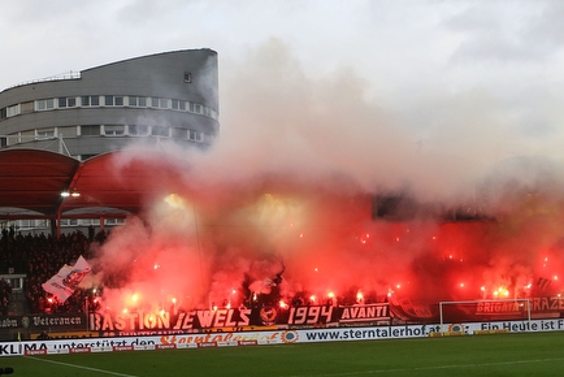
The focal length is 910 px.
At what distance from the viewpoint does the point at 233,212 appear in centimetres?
5434

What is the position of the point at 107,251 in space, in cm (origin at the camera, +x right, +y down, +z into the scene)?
(-1037, 381, 5658)

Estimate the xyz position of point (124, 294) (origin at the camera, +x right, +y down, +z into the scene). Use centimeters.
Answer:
(-897, 612, 5406)

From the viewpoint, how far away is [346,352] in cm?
3601

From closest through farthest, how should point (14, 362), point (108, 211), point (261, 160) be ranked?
point (14, 362) → point (261, 160) → point (108, 211)

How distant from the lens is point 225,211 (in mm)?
54236

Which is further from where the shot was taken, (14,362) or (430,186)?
(430,186)

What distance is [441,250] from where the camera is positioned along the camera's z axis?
59.3m

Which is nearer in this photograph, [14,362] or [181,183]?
[14,362]

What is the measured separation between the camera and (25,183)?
175ft

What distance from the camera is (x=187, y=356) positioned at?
38.0m

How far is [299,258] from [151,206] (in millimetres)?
9729

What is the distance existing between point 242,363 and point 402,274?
2816 cm

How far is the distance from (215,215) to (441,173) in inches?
534

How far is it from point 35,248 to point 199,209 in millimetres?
10399

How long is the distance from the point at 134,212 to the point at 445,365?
3677 centimetres

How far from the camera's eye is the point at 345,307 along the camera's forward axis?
177 feet

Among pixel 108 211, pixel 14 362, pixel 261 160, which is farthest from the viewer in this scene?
pixel 108 211

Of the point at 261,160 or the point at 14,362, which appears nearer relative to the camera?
the point at 14,362

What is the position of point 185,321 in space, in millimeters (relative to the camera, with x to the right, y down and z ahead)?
(-5273, 7383, 51489)

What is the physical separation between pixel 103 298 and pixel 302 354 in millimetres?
20475

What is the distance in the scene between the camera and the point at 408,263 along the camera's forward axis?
2311 inches

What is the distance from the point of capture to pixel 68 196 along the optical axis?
5635 centimetres
